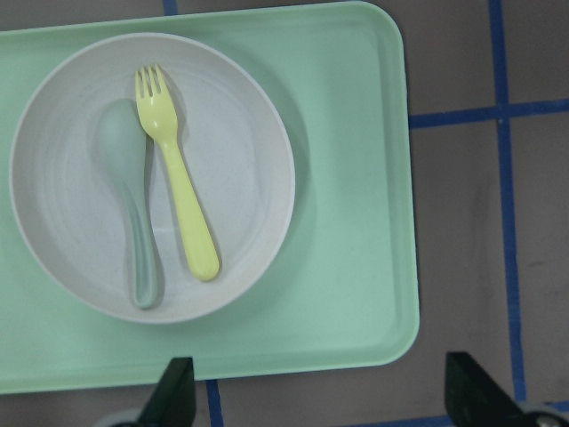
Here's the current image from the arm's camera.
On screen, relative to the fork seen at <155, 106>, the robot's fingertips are lower.
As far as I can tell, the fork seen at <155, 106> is 279 mm from the camera.
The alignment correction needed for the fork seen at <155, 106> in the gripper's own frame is 102 mm left and 118 mm up.
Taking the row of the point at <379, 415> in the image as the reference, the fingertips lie above it.
